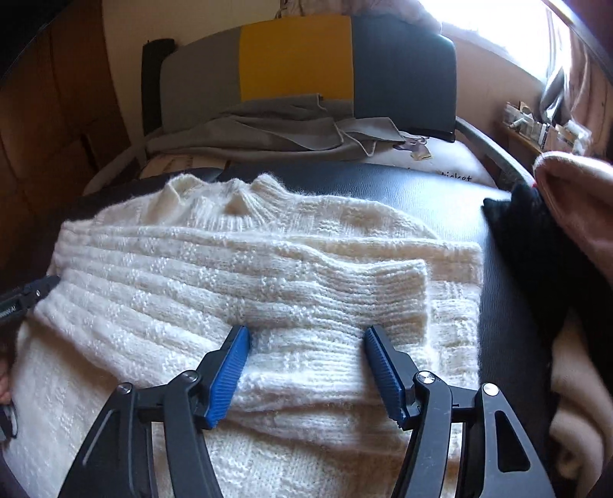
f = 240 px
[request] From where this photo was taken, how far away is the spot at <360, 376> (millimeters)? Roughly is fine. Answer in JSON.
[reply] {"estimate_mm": 100}
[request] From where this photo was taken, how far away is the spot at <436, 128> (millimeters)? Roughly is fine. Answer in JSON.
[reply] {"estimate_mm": 595}
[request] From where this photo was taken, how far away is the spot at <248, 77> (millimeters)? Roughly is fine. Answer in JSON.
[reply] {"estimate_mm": 576}
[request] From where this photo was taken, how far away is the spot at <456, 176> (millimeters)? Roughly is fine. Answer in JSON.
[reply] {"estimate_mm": 468}
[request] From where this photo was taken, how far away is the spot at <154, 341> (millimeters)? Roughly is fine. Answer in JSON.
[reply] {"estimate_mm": 113}
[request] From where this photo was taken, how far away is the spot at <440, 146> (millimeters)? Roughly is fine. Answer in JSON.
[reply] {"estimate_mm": 508}
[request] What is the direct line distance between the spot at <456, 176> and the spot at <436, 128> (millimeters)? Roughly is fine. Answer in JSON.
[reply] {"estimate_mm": 275}
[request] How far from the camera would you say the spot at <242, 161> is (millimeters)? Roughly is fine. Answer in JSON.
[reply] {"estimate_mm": 515}
